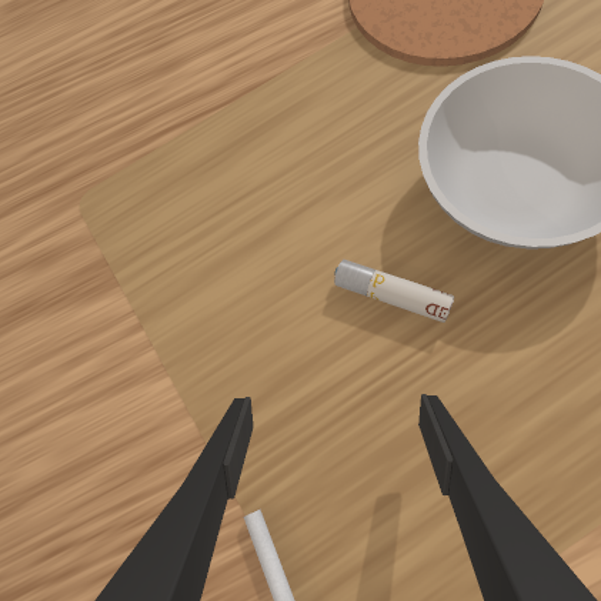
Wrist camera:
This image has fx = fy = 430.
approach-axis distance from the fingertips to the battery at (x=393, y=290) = 0.035 m
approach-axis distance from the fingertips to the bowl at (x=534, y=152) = 0.072 m
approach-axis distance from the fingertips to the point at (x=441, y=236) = 0.058 m
